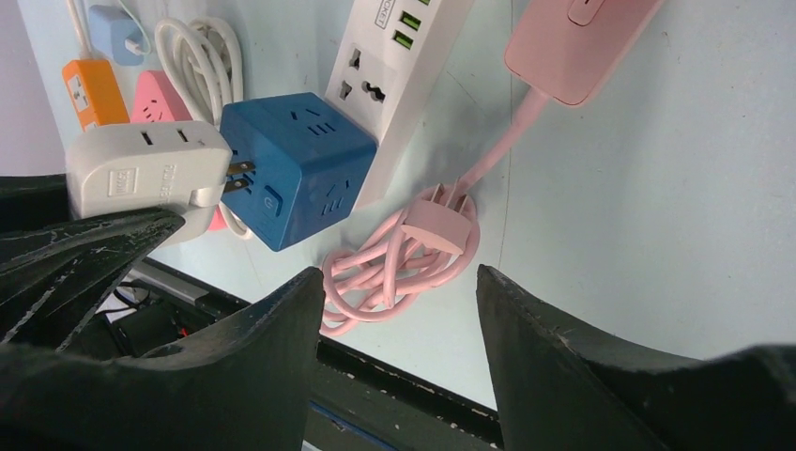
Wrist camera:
Printing this photo line by line beginning at the top, would the blue plastic cube socket at (311,150) start printing later than the white power strip at (402,32)?
A: yes
B: no
A
Suppose a haze effect is added that grows stronger toward the top of the picture; which of the blue plastic cube socket at (311,150) or the white power strip at (402,32) looks hazier?
A: the blue plastic cube socket
B: the white power strip
B
